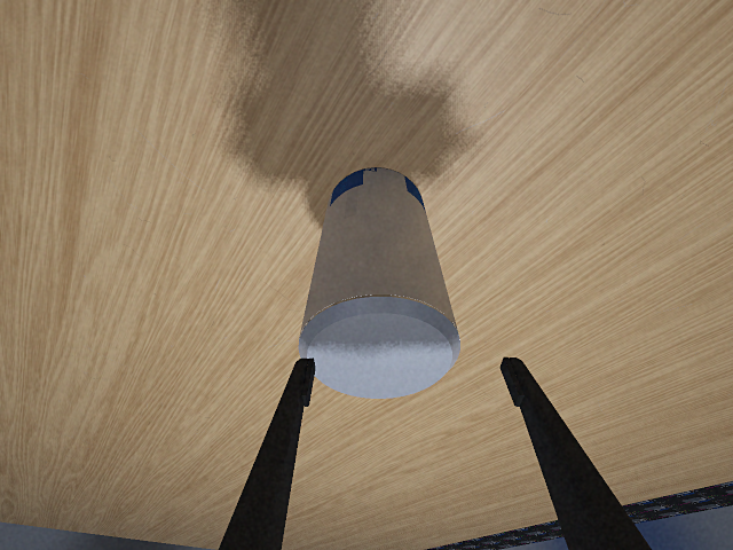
In the real scene, pixel (x=688, y=163) and the can near (x=378, y=292) are separated by 0.227m, point to point.
From the camera's viewpoint, the closer of pixel (x=616, y=416) and pixel (x=260, y=350) is pixel (x=260, y=350).
The direct distance between pixel (x=260, y=350) and pixel (x=616, y=416) works out to 0.454m.
Pixel (x=581, y=107) is farther from the camera than the can near (x=378, y=292) by 0.066m.
